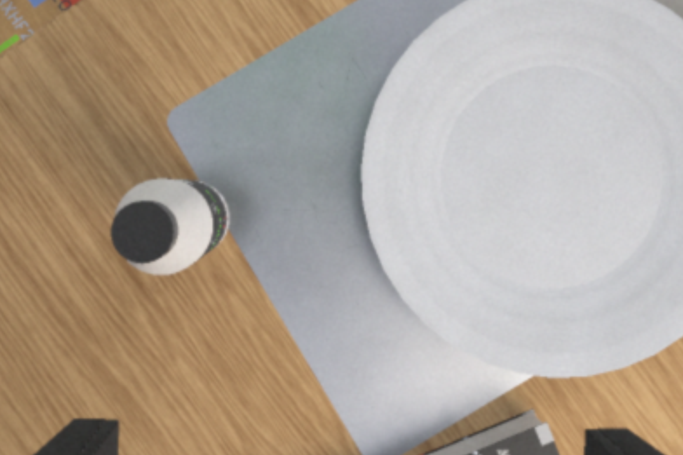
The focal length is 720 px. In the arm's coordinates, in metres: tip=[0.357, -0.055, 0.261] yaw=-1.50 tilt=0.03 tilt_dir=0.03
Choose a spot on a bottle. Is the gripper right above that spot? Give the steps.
Bottle: pixel (161, 229)
Going straight down, the gripper lands at: (317, 258)
Gap right in the image ≈ -0.077 m
Gap up in the image ≈ 0.027 m
Image right, in the arm's axes = (cos(yaw), sin(yaw)) = (cos(-1.50), sin(-1.50)) = (0.071, -0.997)
Image up, in the arm's axes = (-sin(yaw), cos(yaw)) = (0.997, 0.071)
Move = gap right × image right + gap up × image up = -0.077 × (0.071, -0.997) + 0.027 × (0.997, 0.071) = (0.021, 0.079) m
New position = tip + move = (0.357, -0.055) + (0.021, 0.079) = (0.378, 0.024) m
Length of the move = √(0.021² + 0.079²) = 0.082 m
Lined up (within 0.02 m)? 0.082 ≥ 0.02, so no
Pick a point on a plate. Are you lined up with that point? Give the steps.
Plate: pixel (560, 176)
Going straight down, the gripper lands at: (317, 258)
Gap right in the image ≈ 0.165 m
Gap up in the image ≈ 0.060 m
Image right, in the arm's axes = (cos(yaw), sin(yaw)) = (cos(-1.50), sin(-1.50)) = (0.071, -0.997)
Image up, in the arm's axes = (-sin(yaw), cos(yaw)) = (0.997, 0.071)
Move = gap right × image right + gap up × image up = 0.165 × (0.071, -0.997) + 0.060 × (0.997, 0.071) = (0.072, -0.160) m
New position = tip + move = (0.357, -0.055) + (0.072, -0.160) = (0.429, -0.215) m
Length of the move = √(0.072² + (-0.160)²) = 0.175 m
Lined up (within 0.02 m)? 0.175 ≥ 0.02, so no
